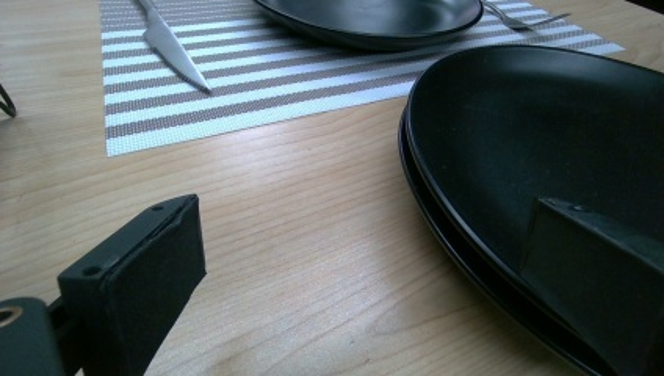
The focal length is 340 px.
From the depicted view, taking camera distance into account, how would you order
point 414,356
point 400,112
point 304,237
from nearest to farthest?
point 414,356, point 304,237, point 400,112

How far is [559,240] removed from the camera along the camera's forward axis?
76 millimetres

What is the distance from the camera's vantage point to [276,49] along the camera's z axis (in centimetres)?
26.4

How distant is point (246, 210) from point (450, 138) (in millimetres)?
106

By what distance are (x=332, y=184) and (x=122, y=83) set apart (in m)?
0.15

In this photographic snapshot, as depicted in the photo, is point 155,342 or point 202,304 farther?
point 202,304

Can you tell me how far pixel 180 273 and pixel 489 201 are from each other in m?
0.13

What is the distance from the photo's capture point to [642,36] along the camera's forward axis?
358 millimetres

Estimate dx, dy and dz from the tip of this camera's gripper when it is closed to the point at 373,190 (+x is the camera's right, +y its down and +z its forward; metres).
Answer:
(0.012, -0.006, 0.059)

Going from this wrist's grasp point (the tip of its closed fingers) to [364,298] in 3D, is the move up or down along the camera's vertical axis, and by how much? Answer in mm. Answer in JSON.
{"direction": "down", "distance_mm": 36}

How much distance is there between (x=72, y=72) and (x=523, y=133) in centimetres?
28.1

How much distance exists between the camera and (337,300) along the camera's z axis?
13.2cm

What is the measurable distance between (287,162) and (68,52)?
0.19m

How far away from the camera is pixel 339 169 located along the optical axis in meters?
0.18

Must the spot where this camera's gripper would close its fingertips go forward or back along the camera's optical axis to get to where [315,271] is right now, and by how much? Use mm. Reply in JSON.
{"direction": "forward", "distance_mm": 26}

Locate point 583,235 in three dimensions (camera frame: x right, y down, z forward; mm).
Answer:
(52, 10, 70)

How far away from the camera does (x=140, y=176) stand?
16.5cm

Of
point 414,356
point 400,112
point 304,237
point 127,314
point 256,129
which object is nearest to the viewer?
point 127,314

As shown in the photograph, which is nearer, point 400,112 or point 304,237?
point 304,237

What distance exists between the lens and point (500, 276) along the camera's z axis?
0.359ft

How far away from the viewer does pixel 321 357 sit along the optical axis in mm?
118

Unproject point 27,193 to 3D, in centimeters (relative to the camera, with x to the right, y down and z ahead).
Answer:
(-13.7, 0.3, 15.2)

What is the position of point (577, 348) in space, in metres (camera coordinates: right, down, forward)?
(0.065, 0.042, 0.089)

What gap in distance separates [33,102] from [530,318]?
0.875 feet

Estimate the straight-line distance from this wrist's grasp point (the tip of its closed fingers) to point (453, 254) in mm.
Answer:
38

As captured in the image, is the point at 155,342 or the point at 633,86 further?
the point at 633,86

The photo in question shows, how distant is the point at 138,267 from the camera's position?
0.06m
